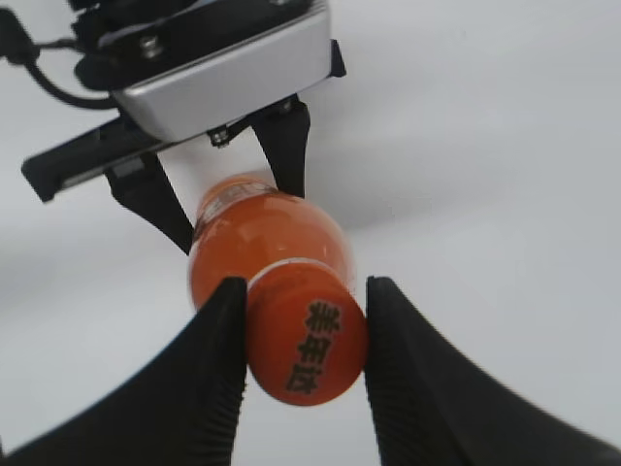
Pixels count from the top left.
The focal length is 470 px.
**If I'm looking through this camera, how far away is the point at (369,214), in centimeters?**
I'd say 35.8 cm.

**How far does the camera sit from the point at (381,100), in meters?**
Roughly 0.351 m from the viewpoint.

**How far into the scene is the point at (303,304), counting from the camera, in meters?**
Around 0.104 m.

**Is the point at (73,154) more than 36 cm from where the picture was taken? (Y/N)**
N.

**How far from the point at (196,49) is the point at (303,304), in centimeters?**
Estimated: 8.6 cm.

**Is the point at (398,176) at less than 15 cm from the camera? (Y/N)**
N.

